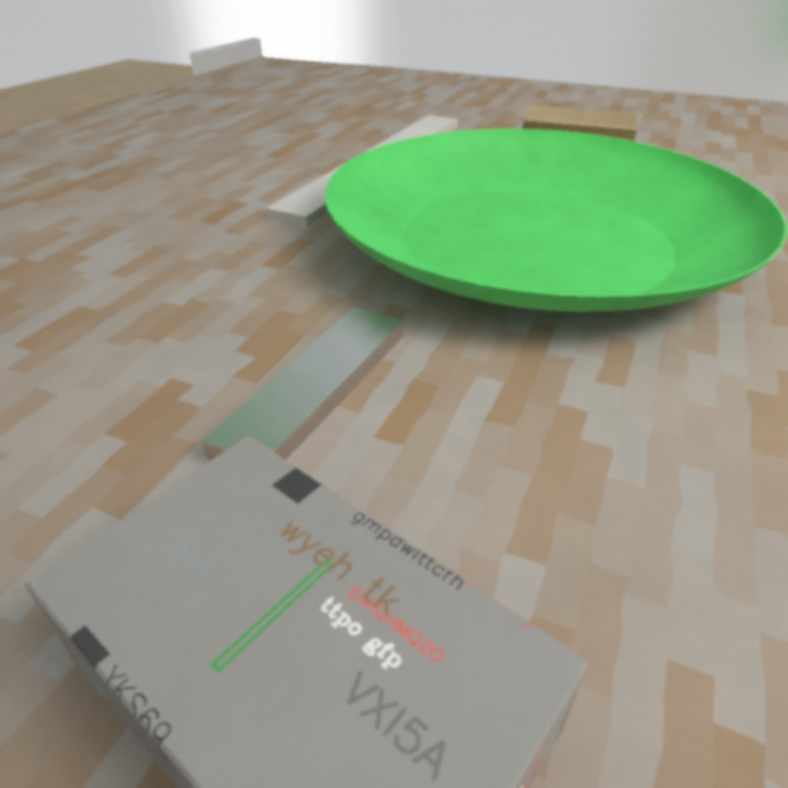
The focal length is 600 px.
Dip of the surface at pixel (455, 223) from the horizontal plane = 0 degrees
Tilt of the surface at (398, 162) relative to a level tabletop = 39 degrees
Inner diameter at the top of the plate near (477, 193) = 27 centimeters
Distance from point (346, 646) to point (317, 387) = 14 centimeters
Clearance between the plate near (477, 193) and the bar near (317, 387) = 2 centimeters
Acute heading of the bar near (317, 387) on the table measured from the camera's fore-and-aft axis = 28 degrees
